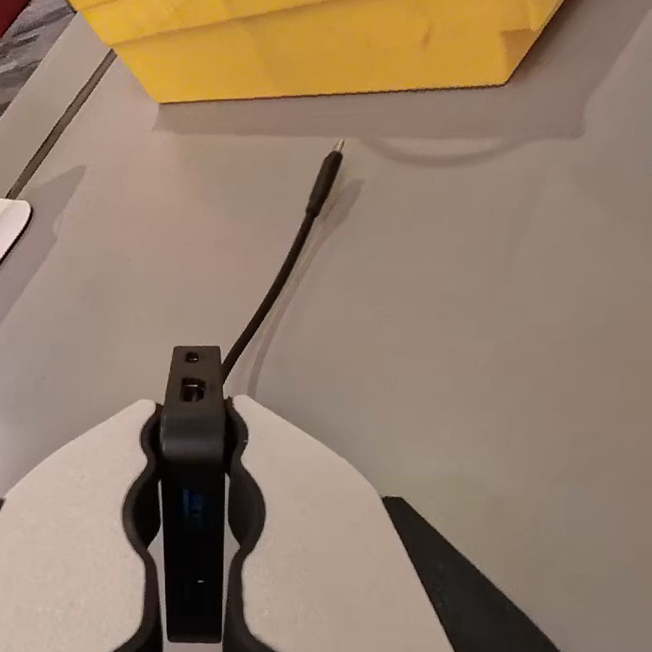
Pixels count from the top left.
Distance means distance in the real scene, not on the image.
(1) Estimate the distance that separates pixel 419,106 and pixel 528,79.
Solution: approximately 0.045 m
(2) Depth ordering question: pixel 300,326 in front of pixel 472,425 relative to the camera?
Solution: no
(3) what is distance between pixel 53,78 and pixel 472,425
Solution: approximately 0.603 m
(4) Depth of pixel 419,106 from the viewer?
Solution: approximately 0.309 m
